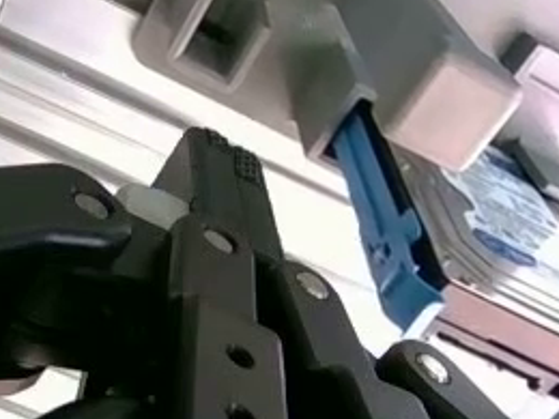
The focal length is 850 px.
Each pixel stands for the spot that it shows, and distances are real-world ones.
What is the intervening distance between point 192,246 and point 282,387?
29mm

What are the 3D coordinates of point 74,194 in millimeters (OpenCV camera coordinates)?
(-27, -2, 112)

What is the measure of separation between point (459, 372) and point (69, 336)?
55mm

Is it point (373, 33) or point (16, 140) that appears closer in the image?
point (373, 33)

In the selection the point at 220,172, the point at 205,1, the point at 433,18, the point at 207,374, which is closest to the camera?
the point at 207,374

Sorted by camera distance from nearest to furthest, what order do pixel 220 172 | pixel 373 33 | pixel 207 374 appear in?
pixel 207 374 < pixel 220 172 < pixel 373 33

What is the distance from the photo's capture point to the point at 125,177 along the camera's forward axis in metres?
0.395

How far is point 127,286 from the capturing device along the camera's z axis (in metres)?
0.109

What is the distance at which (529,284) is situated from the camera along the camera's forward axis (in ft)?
0.896

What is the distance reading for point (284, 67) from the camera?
0.369 metres

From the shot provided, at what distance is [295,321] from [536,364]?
0.170 m

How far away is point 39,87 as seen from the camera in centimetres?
36.8

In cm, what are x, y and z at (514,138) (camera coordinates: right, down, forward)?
(10.1, -3.1, 39.4)

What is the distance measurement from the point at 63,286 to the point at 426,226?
17.6 centimetres

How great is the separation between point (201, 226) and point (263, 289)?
1.3cm

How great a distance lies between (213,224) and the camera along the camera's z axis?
0.125 meters

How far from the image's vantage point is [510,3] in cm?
36.5

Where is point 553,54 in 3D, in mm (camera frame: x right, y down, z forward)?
(110, -63, 368)

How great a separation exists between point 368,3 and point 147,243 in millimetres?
215

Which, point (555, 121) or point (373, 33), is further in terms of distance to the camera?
point (555, 121)

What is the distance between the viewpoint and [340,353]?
4.44 inches

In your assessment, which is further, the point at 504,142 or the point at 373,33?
the point at 504,142

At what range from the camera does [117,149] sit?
15.24 inches
